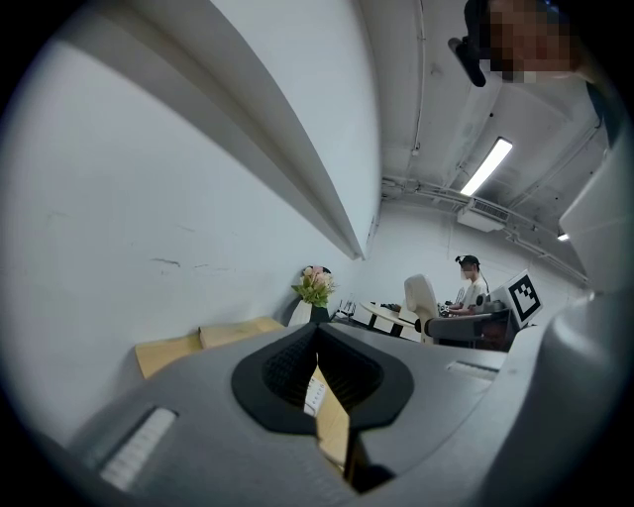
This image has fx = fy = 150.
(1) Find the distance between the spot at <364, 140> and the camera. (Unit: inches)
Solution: 41 in from the camera.
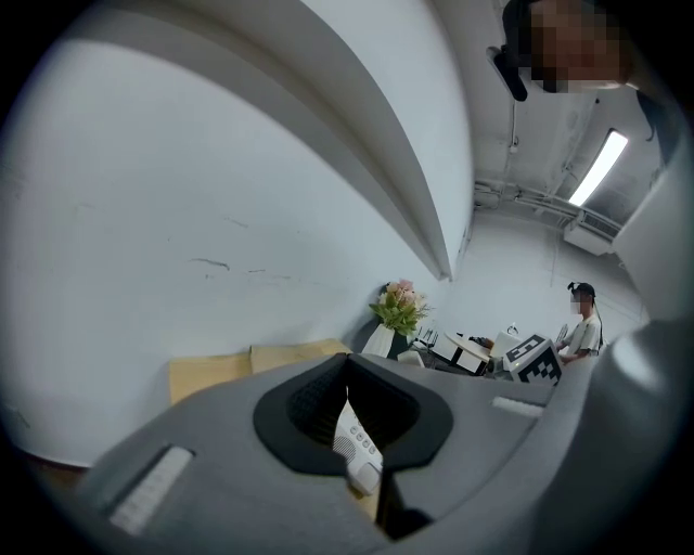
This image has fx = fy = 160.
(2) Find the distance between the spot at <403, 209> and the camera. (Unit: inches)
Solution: 33 in from the camera.
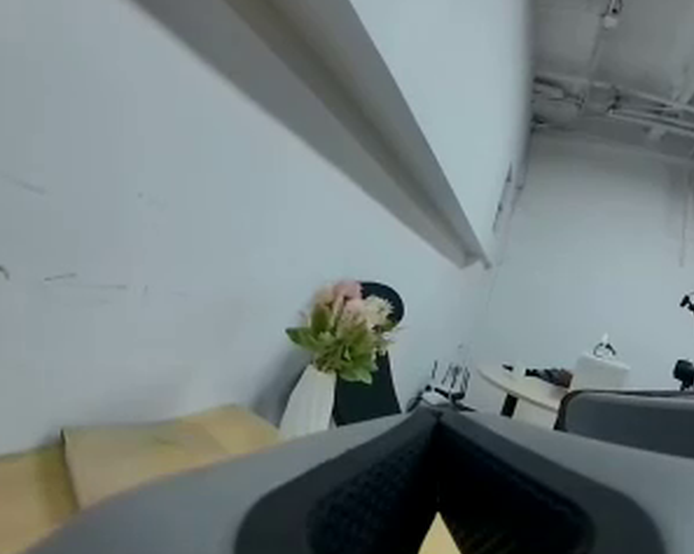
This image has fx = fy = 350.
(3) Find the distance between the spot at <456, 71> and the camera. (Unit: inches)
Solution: 36 in from the camera.
